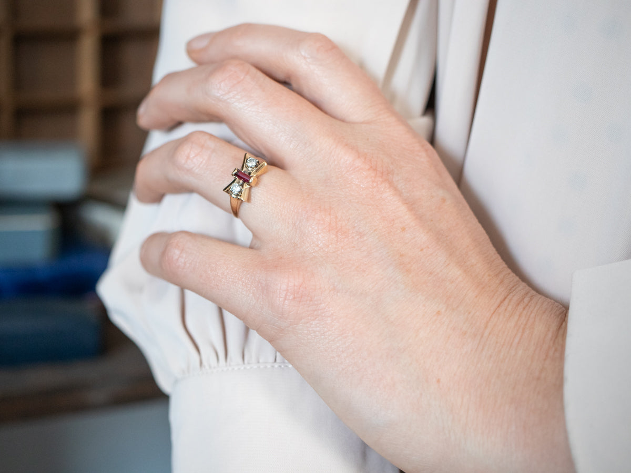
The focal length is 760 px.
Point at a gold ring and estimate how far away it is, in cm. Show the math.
Position in the image: (244, 181)
Edge pixels: (230, 208), (256, 157)
Span in pixels = sqrt((256 - 230)**2 + (208 - 157)**2) = 57 px
Physical span ~ 1.9 cm
Distance from the camera = focal length * physical span / span in pixels = 760 * 1.9 / 57 = 25.3 cm
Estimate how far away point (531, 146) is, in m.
0.26
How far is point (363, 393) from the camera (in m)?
0.23
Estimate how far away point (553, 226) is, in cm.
25.9
